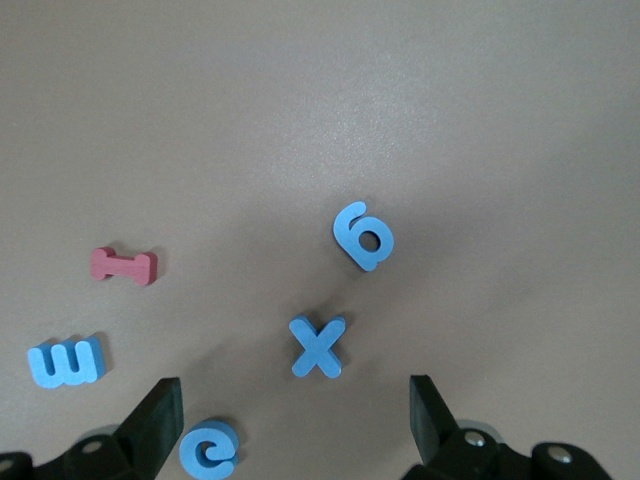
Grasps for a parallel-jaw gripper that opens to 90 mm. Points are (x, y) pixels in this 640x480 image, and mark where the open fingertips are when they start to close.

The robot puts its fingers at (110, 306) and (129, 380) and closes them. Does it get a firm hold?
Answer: No

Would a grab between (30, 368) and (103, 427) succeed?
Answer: No

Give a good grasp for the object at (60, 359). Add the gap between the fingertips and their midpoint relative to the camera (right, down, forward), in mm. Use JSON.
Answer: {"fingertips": [[10, 363], [129, 361]], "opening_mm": 67, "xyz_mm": [-139, 67, 211]}

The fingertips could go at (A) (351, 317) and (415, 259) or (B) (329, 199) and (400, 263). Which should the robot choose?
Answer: B

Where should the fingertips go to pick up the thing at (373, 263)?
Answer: [[331, 265], [394, 203]]

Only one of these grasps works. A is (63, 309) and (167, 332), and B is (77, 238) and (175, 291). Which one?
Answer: B

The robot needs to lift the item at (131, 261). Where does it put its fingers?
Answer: [[58, 266], [196, 261]]

